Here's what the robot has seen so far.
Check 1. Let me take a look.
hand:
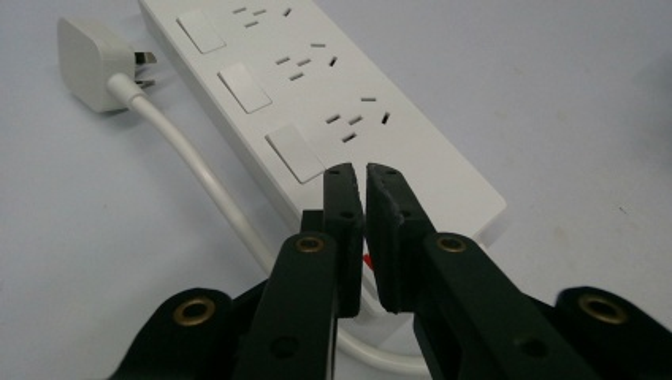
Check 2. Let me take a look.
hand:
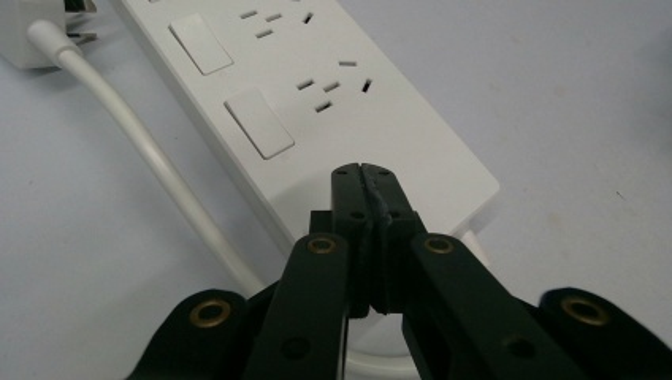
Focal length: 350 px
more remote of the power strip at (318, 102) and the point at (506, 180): the point at (506, 180)
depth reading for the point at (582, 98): 20.9 cm
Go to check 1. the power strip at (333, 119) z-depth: 16.6 cm
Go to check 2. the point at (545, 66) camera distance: 21.3 cm
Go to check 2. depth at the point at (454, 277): 6.5 cm
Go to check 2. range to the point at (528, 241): 16.2 cm
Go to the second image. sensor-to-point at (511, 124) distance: 18.9 cm
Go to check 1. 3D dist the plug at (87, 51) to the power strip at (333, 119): 11.6 cm
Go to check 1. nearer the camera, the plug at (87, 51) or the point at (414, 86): the plug at (87, 51)
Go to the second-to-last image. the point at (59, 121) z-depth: 17.4 cm
